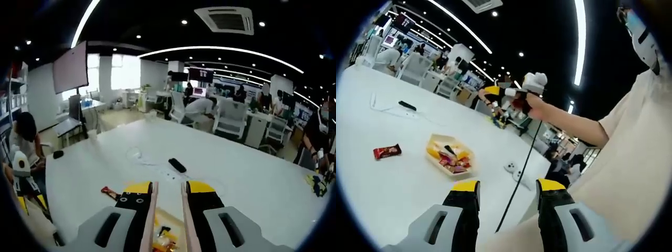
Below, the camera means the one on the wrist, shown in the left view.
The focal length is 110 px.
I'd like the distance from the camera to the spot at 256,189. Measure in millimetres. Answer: 367
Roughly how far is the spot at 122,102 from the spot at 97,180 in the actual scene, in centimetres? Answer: 480.0
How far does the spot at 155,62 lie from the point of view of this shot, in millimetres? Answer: 5530
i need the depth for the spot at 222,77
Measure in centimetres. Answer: 528.8
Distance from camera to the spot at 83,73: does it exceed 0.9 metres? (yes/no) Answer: No
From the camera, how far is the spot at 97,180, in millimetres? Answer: 398
